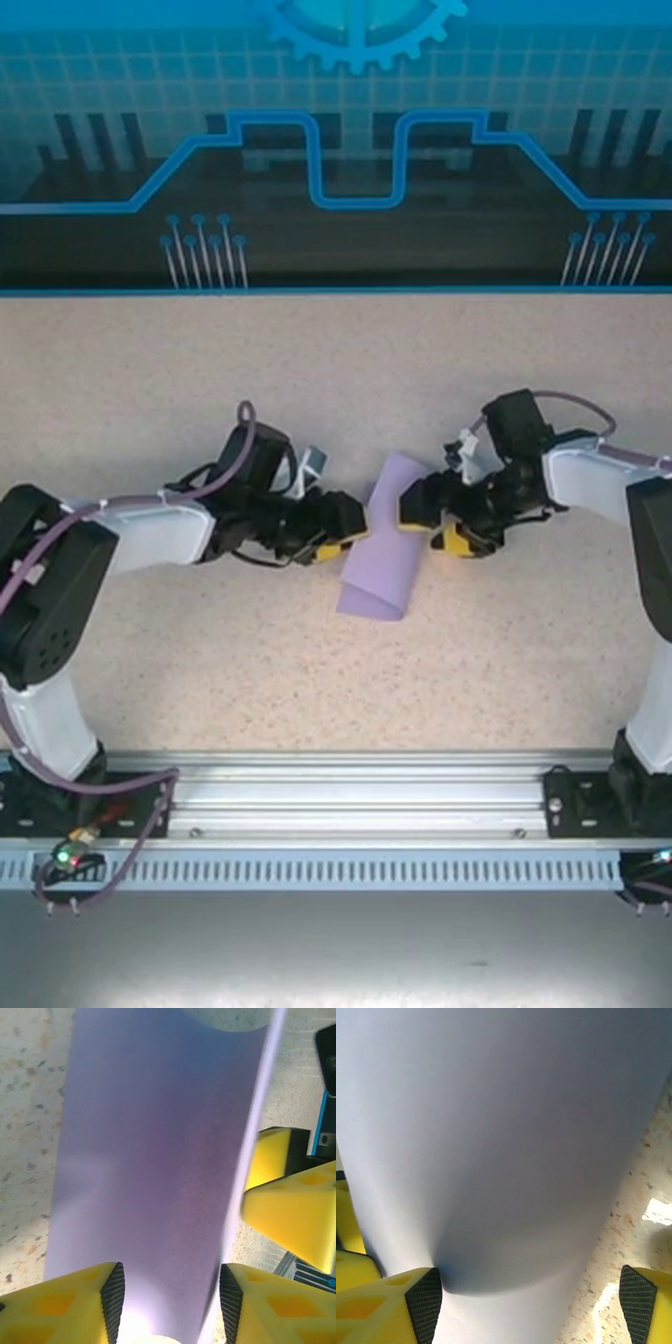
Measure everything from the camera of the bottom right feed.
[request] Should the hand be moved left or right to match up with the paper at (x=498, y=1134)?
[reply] left
